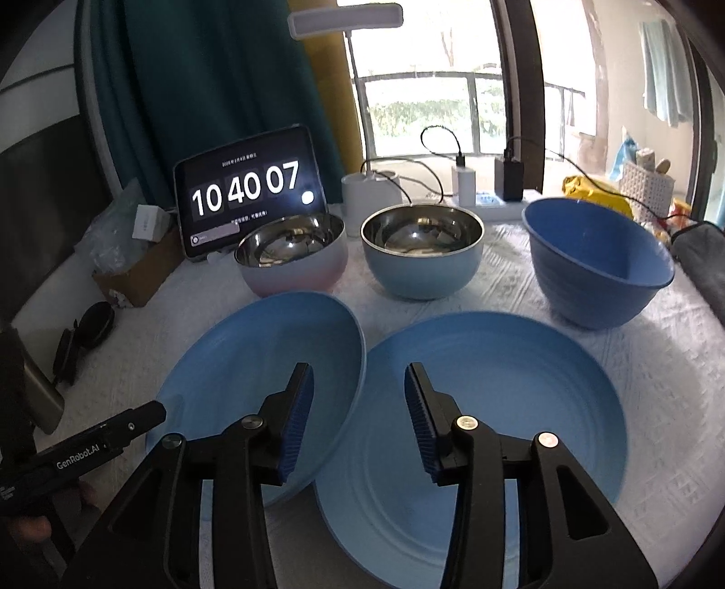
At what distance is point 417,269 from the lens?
0.723ft

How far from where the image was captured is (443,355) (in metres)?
0.199

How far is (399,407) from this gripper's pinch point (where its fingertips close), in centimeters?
6.6

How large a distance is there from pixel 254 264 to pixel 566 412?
31.0 centimetres

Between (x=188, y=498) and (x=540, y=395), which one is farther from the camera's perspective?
(x=540, y=395)

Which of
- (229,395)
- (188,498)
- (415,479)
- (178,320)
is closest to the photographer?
(188,498)

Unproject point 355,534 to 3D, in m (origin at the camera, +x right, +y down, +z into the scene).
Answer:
(-0.002, 0.121, 0.104)

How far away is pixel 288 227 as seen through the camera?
31.5 cm

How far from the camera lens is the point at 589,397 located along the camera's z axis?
5.07 inches

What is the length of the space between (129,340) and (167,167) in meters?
0.375

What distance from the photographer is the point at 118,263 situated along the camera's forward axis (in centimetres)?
29.4

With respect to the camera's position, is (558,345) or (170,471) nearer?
(170,471)

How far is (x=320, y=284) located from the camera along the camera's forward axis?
26.3 cm

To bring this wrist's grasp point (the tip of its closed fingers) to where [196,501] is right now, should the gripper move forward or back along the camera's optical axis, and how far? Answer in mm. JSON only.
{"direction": "back", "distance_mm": 76}

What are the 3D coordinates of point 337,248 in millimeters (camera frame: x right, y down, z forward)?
(-19, -44, 258)

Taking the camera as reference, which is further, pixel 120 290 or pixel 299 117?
pixel 299 117

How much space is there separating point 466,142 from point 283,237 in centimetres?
191.5

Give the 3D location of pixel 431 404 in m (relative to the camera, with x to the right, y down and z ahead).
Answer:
(0.024, 0.036, 0.085)

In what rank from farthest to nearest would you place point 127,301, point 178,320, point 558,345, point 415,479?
point 127,301, point 178,320, point 558,345, point 415,479

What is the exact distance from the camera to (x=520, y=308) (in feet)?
0.791

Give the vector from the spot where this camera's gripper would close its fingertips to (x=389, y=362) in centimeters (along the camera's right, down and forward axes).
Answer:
(2.1, 1.1, 6.4)

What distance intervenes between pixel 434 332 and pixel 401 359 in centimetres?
3.4

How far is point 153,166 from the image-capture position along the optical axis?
41.9cm

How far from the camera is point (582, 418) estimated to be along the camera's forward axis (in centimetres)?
12.9

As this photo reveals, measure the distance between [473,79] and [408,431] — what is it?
2.102 meters

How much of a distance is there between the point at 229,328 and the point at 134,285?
223mm

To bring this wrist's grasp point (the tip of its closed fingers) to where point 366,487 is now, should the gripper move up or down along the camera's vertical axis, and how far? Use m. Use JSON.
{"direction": "down", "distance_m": 0.075}
